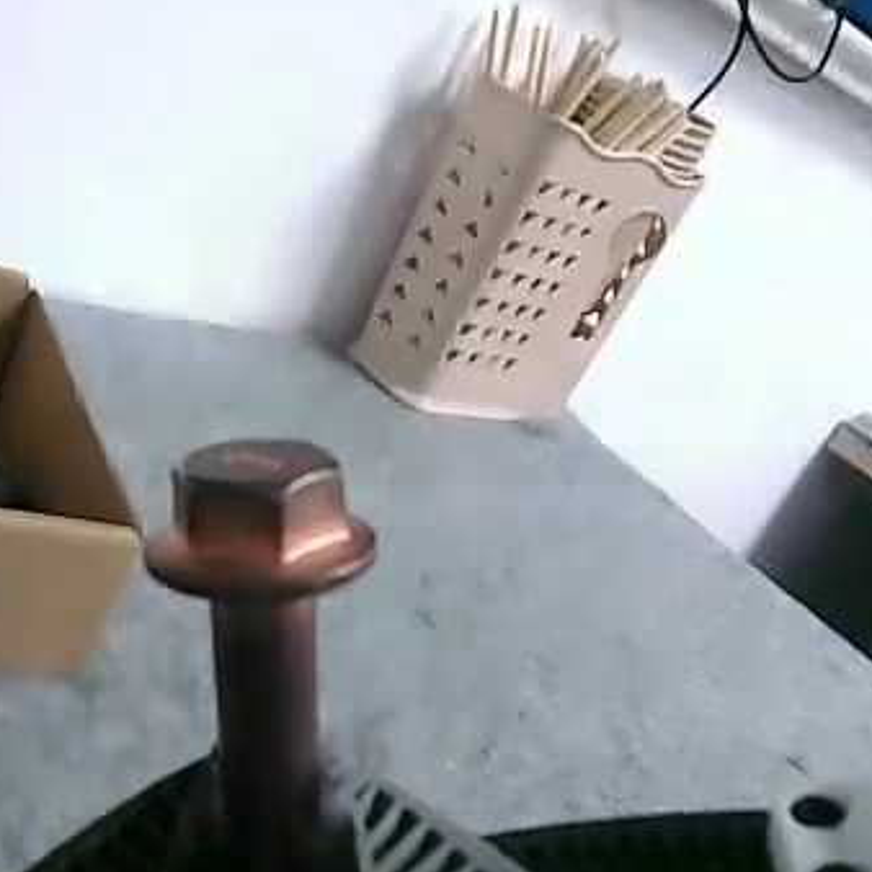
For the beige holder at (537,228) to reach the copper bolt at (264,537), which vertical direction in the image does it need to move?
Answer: down
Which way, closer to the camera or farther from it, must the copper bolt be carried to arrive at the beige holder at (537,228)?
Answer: farther
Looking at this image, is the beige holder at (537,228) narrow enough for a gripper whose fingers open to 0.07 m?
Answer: no
